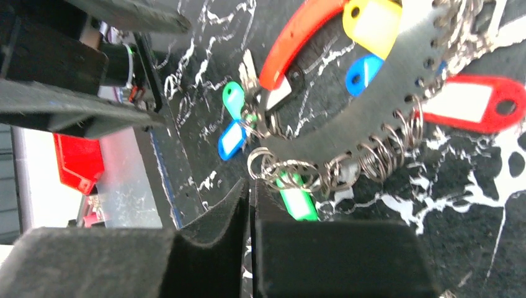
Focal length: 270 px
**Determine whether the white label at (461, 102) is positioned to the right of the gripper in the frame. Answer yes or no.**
Yes.

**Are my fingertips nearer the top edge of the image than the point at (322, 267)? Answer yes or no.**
Yes.

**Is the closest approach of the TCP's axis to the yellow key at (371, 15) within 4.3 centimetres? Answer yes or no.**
No.

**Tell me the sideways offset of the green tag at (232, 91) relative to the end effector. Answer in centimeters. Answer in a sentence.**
The off-center distance of the green tag at (232, 91) from the gripper centerline is 1.7 centimetres left.

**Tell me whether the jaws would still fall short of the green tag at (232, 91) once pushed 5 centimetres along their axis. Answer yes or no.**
Yes.

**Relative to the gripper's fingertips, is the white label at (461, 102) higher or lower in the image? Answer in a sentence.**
The white label at (461, 102) is higher in the image.

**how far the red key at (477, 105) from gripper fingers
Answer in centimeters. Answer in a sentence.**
The red key at (477, 105) sits 11.0 centimetres from the gripper's fingertips.

